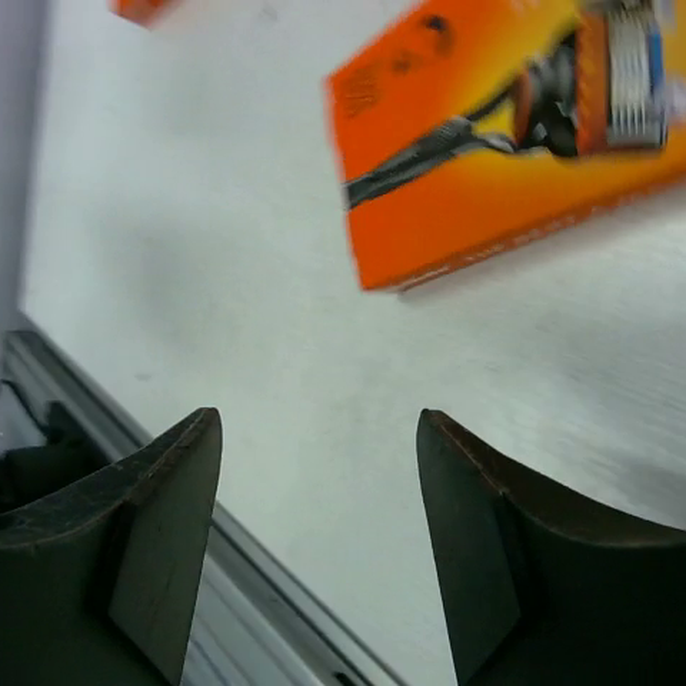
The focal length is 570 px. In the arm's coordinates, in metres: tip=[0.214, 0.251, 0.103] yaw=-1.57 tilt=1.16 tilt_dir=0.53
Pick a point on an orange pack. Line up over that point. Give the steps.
Orange pack: pixel (492, 120)
Going straight down, the gripper lands at: (511, 398)
Gap right in the image: about 0.009 m (as if seen from straight overhead; perspective puts the point's pixel left of the landing spot)
Gap up in the image: about 0.098 m
Image right, in the arm's axes = (cos(yaw), sin(yaw)) = (cos(-1.57), sin(-1.57)) = (0.001, -1.000)
Image up, in the arm's axes = (-sin(yaw), cos(yaw)) = (1.000, 0.001)
Move = gap right * image right + gap up * image up = 0.009 * (0.001, -1.000) + 0.098 * (1.000, 0.001) = (0.098, -0.009) m
New position = tip + move = (0.214, 0.251) + (0.098, -0.009) = (0.312, 0.242) m
Distance to move = sqrt(0.098^2 + (-0.009)^2) = 0.098 m
Lined up already (within 0.02 m)? 0.098 >= 0.02, so no
